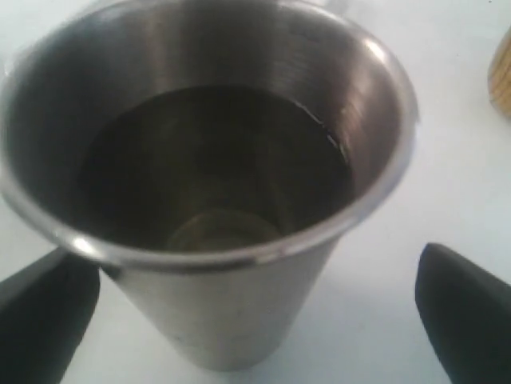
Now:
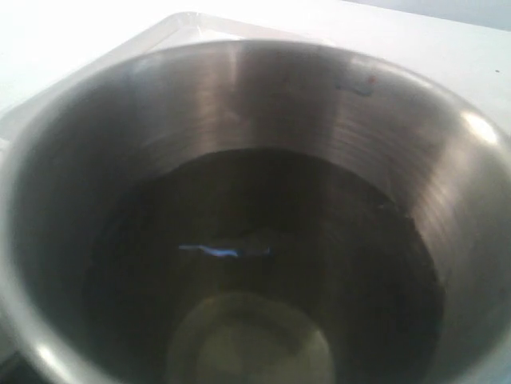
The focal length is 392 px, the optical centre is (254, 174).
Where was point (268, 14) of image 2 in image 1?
out of view
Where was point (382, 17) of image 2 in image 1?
out of view
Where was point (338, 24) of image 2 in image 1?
out of view
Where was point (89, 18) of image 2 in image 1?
out of view
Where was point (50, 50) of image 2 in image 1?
out of view
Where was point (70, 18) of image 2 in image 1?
out of view
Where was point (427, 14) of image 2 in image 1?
out of view
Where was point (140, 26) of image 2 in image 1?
out of view
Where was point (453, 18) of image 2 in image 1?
out of view
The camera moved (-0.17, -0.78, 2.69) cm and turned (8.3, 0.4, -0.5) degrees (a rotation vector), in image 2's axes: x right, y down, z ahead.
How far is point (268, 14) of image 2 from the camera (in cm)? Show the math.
Match in image 1: out of view, so can't triangulate
Estimated depth ≈ 45.5 cm
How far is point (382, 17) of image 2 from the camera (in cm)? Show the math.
Match in image 1: out of view, so can't triangulate
Estimated depth ≈ 45.8 cm
